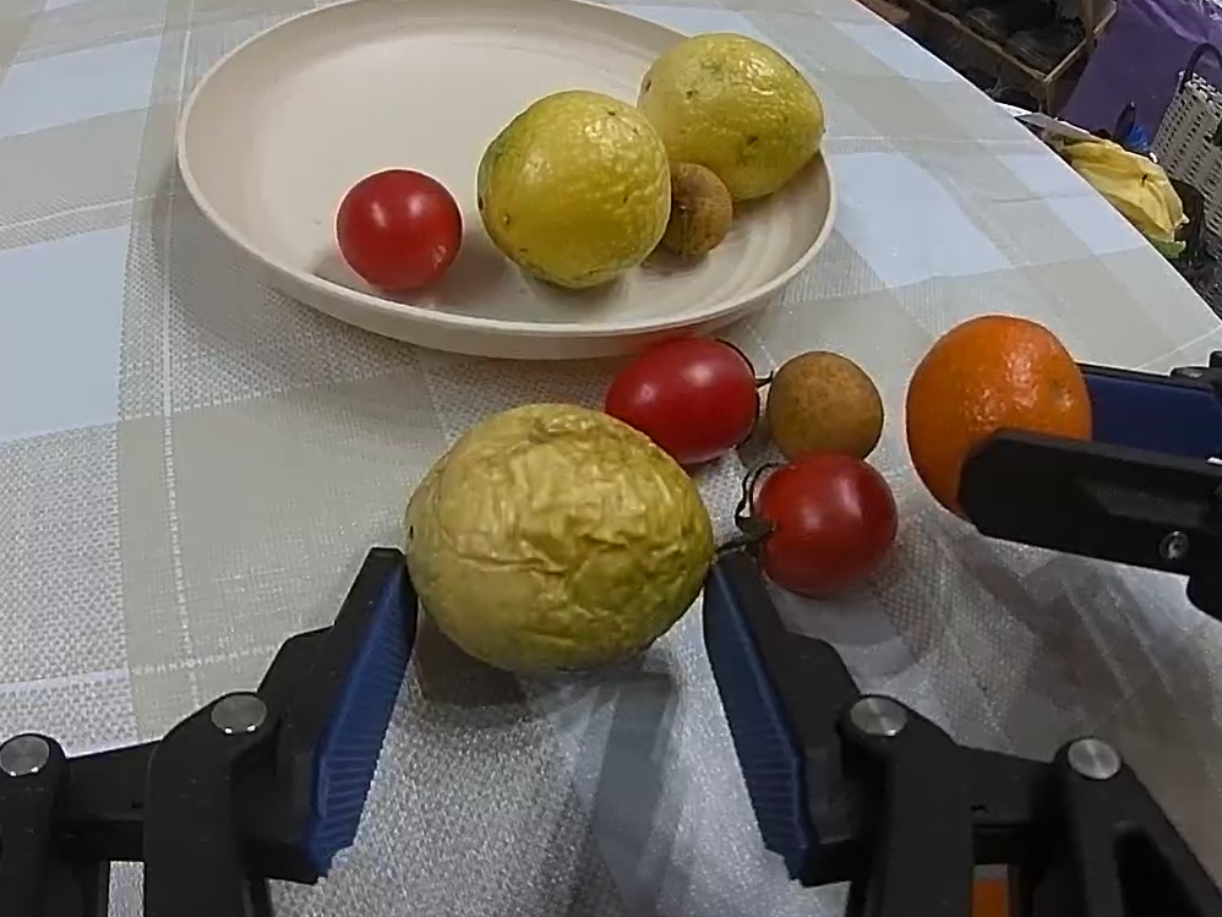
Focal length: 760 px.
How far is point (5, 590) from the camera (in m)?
0.128
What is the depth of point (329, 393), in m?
0.181
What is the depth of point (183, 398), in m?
0.172
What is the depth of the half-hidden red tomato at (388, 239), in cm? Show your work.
True size ≈ 3.1 cm
Edges: (356, 272), (441, 187)
Apparent size = √((441 - 356)² + (272 - 187)²) = 120 px
Depth = focal length × true size / apparent size = 760 × 3.1 / 120 = 19.6 cm
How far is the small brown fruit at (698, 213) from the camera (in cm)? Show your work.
True size ≈ 2.8 cm
Edges: (692, 260), (705, 167)
Apparent size = √((705 - 692)² + (260 - 167)²) = 94 px
Depth = focal length × true size / apparent size = 760 × 2.8 / 94 = 22.6 cm
